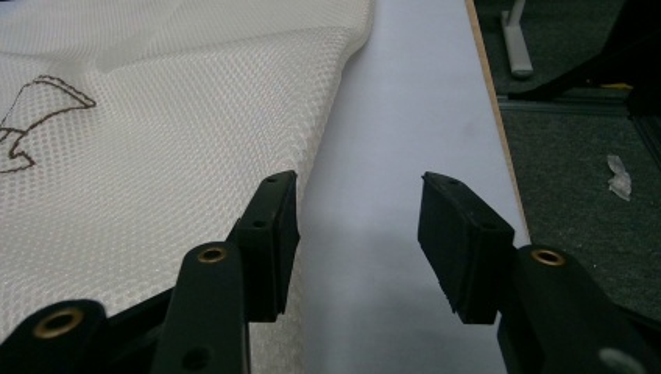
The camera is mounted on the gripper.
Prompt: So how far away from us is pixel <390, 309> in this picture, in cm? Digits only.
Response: 12

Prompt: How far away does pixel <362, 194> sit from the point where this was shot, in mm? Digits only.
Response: 155

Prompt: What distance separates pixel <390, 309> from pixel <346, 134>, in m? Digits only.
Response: 0.09

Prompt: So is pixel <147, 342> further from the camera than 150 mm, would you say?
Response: no

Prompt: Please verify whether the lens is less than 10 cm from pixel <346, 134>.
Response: no

